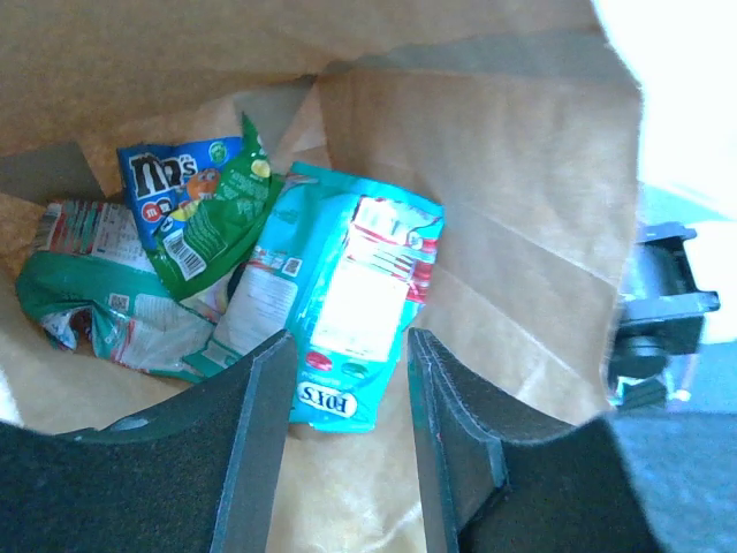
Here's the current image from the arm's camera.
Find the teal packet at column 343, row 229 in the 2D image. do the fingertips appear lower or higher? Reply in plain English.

In the 2D image, the fingertips appear lower than the teal packet at column 343, row 229.

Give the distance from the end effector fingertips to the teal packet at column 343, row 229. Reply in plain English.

Estimated at 16.8 cm.

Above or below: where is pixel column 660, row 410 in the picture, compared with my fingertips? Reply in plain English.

Pixel column 660, row 410 appears below the fingertips in the picture.

